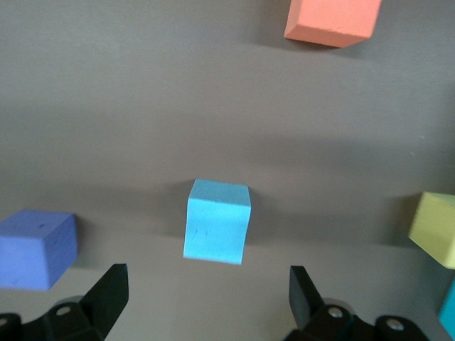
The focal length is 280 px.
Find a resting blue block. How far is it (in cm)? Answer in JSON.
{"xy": [38, 241], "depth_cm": 26.6}
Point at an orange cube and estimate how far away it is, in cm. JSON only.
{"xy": [332, 23], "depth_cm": 21.4}
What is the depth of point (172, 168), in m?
0.303
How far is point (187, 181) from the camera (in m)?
0.308
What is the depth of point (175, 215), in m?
0.320
